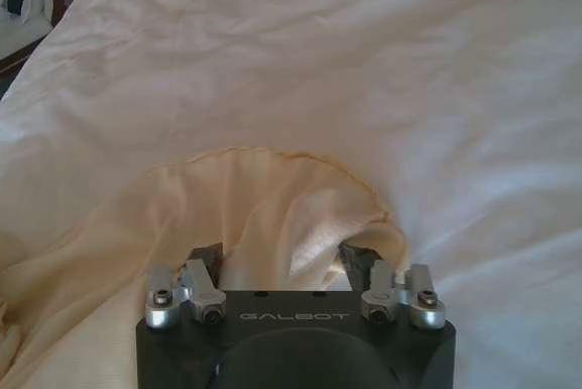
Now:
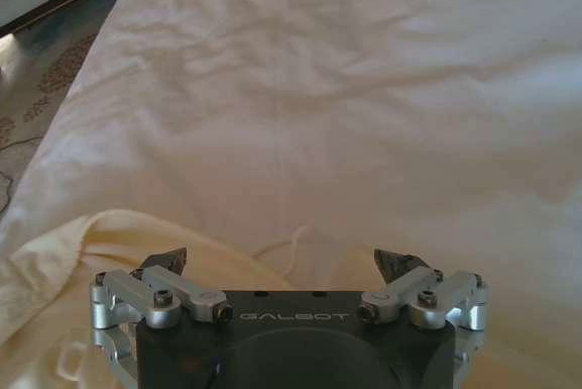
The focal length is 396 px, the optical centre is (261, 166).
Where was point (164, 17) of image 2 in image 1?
[91, 30]
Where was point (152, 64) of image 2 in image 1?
[77, 60]
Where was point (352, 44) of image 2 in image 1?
[235, 12]
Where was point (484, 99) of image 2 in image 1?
[324, 23]
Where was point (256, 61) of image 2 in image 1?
[161, 37]
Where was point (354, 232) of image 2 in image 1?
[225, 124]
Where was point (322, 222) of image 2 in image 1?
[201, 125]
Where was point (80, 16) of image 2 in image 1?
hidden
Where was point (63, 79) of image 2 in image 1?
hidden
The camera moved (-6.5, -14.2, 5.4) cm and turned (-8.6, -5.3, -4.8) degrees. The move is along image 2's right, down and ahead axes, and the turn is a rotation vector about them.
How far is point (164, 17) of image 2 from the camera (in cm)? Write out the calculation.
In image 1: (91, 30)
Lens distortion: small
Without the rotation = (91, 30) rotated by (8.6, 5.3, 4.8) degrees = (138, -48)
Disparity in y = -48 − 17 = -65 px
Pixels from centre = -48 − 166 = -214 px
Depth = (focal length × move down − pixels from centre × move ahead) ÷ disparity = (396 × (-14.2) − (-214) × 5.4) ÷ (-65) = (-5623.2 − (-1155.6)) ÷ (-65) = -4467.6 ÷ (-65) = 68.7 cm
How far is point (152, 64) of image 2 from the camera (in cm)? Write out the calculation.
In image 1: (77, 60)
Lens distortion: small
Without the rotation = (77, 60) rotated by (8.6, 5.3, 4.8) degrees = (123, -16)
Disparity in y = -16 − 64 = -80 px
Pixels from centre = -16 − 166 = -182 px
Depth = (focal length × move down − pixels from centre × move ahead) ÷ disparity = (396 × (-14.2) − (-182) × 5.4) ÷ (-80) = (-5623.2 − (-982.8)) ÷ (-80) = -4640.4 ÷ (-80) = 58.0 cm
